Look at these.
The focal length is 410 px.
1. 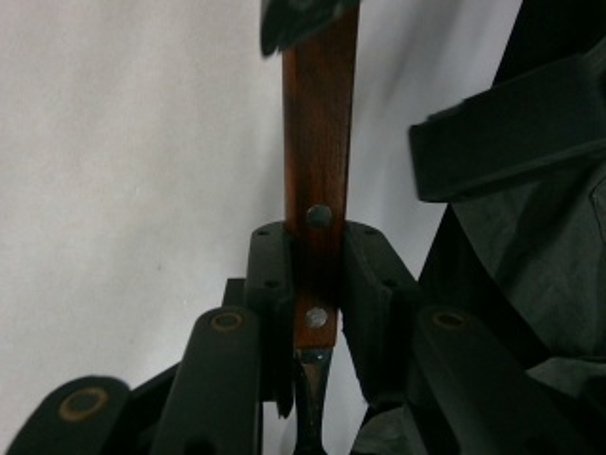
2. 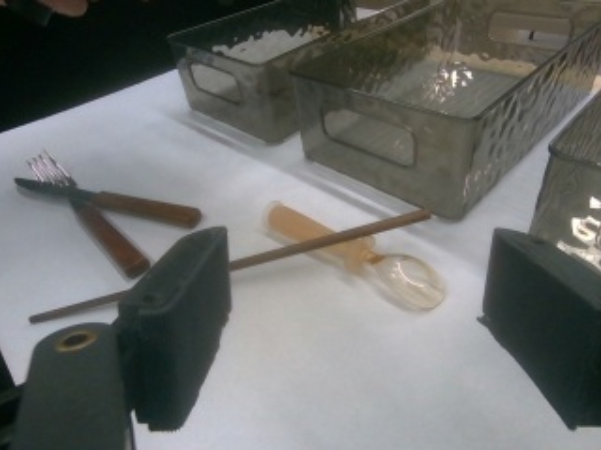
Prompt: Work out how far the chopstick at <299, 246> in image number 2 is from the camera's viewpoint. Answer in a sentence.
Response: Relative to the camera, the chopstick at <299, 246> in image number 2 sits at a depth of 25 centimetres.

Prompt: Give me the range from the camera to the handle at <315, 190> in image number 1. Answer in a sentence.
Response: The camera is separated from the handle at <315, 190> in image number 1 by 8 centimetres.

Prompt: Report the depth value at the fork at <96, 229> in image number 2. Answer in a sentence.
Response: The fork at <96, 229> in image number 2 sits 31 centimetres from the camera.

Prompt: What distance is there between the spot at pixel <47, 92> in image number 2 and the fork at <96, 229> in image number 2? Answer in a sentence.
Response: The direct distance between the spot at pixel <47, 92> in image number 2 and the fork at <96, 229> in image number 2 works out to 60 centimetres.

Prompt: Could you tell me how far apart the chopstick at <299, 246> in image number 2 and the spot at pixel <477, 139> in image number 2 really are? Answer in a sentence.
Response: The segment joining the chopstick at <299, 246> in image number 2 and the spot at pixel <477, 139> in image number 2 has a length of 12 centimetres.

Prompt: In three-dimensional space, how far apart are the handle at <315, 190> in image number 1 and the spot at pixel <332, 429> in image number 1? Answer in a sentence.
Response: As the crow flies, the handle at <315, 190> in image number 1 to the spot at pixel <332, 429> in image number 1 is 11 centimetres.

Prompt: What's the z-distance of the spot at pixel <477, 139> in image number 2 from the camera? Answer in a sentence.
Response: The range from the camera to the spot at pixel <477, 139> in image number 2 is 23 centimetres.

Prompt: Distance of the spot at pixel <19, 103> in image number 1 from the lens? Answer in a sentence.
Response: From where the picture was taken, the spot at pixel <19, 103> in image number 1 is about 11 centimetres away.

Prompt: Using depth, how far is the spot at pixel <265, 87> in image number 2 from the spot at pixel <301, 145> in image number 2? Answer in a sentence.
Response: The actual distance between the spot at pixel <265, 87> in image number 2 and the spot at pixel <301, 145> in image number 2 is close to 6 centimetres.

